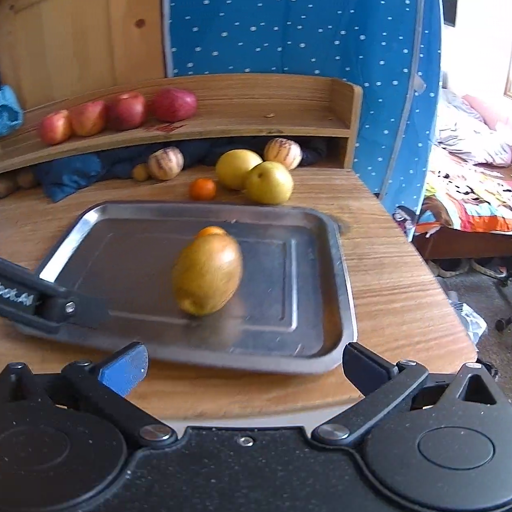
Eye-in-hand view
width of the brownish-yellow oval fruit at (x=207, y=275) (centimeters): 6.6
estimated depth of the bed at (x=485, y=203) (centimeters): 99.7
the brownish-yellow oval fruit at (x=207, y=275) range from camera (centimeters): 20.9
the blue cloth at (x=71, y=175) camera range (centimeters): 39.8
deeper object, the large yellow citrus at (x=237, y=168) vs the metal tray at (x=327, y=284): large yellow citrus
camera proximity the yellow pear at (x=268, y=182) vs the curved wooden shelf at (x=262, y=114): yellow pear
